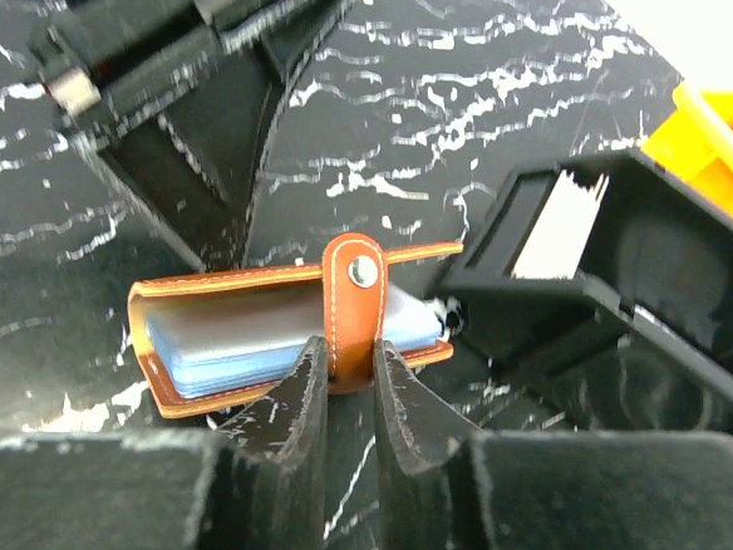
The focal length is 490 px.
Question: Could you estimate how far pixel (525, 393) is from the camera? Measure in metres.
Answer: 0.247 m

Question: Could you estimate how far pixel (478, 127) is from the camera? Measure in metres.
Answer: 0.356 m

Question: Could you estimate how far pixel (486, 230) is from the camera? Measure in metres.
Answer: 0.249 m

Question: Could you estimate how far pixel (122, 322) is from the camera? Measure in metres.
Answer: 0.191 m

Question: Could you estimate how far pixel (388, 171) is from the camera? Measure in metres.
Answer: 0.295 m

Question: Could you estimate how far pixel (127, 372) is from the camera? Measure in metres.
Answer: 0.182 m

